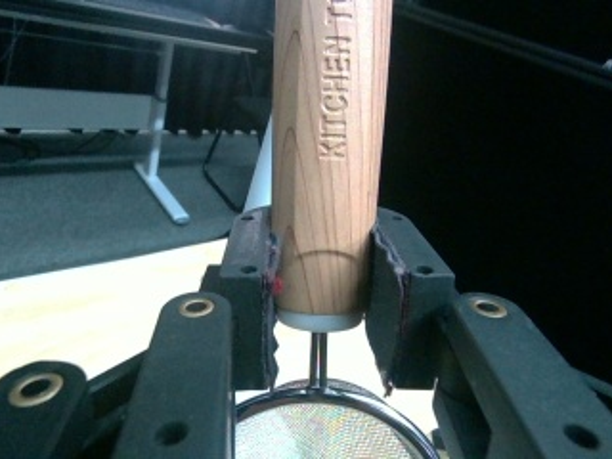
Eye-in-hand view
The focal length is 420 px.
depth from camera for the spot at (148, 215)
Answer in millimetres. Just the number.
1701
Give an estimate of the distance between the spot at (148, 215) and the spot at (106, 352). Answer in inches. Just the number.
54
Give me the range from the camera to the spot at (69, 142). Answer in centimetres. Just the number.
199
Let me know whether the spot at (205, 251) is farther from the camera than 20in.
yes
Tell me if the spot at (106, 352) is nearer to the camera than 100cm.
yes
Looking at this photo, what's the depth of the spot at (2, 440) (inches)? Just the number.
2
